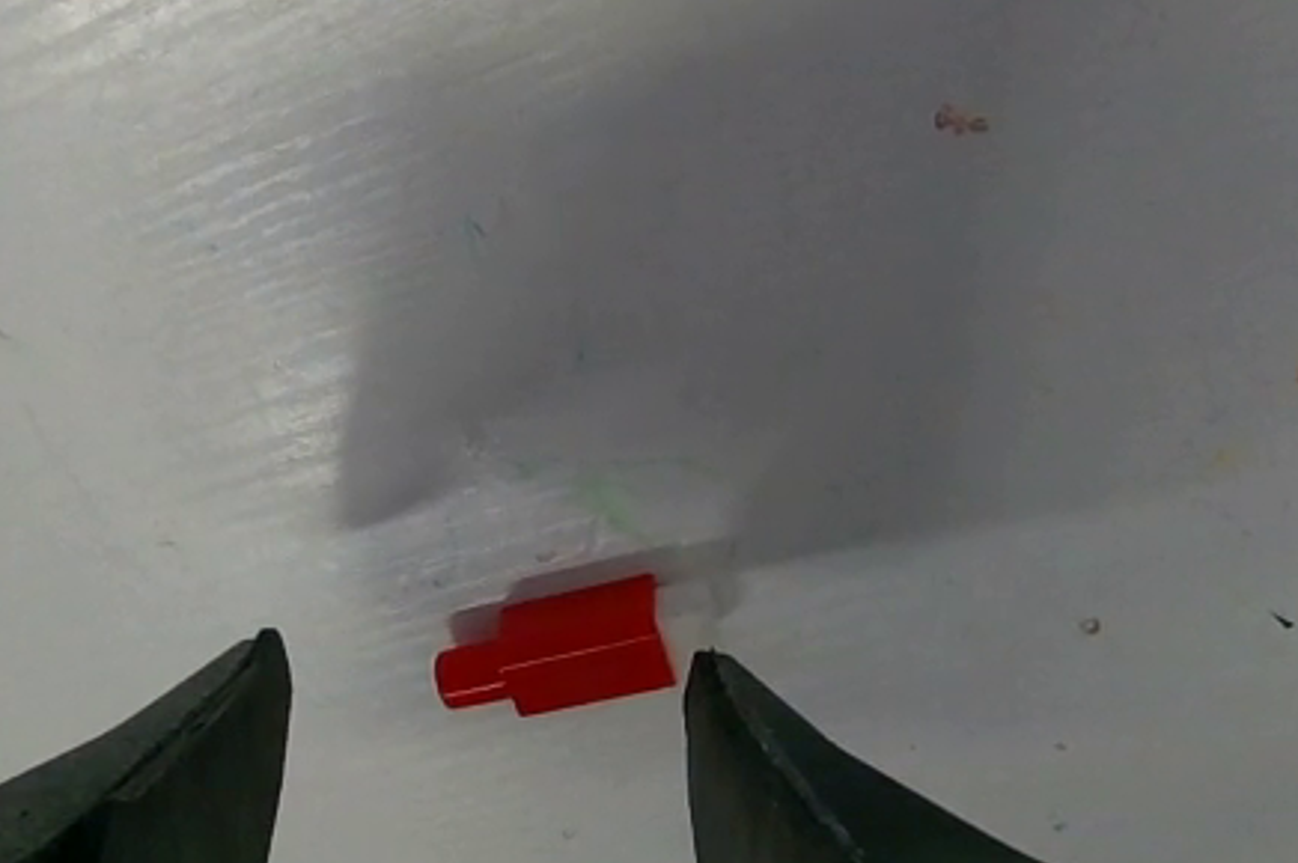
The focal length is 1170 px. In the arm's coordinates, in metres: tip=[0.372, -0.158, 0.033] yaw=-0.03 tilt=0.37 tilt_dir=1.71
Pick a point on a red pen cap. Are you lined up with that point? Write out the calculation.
Red pen cap: pixel (555, 650)
Going straight down, the gripper lands at: (506, 575)
Error right in the picture ~ 0.008 m
Error up in the picture ~ -0.006 m
Picture right, in the arm's axes = (cos(yaw), sin(yaw)) = (cos(-0.03), sin(-0.03)) = (1.000, -0.030)
Picture up, in the arm's axes = (-sin(yaw), cos(yaw)) = (0.030, 1.000)
Move = error right * picture right + error up * picture up = 0.008 * (1.000, -0.030) + (-0.006) * (0.030, 1.000) = (0.008, -0.006) m
New position = tip + move = (0.372, -0.158) + (0.008, -0.006) = (0.380, -0.164) m
Length of the move = sqrt(0.008**2 + (-0.006)**2) = 0.010 m
Lined up (within 0.02 m)? 0.010 < 0.02, so yes
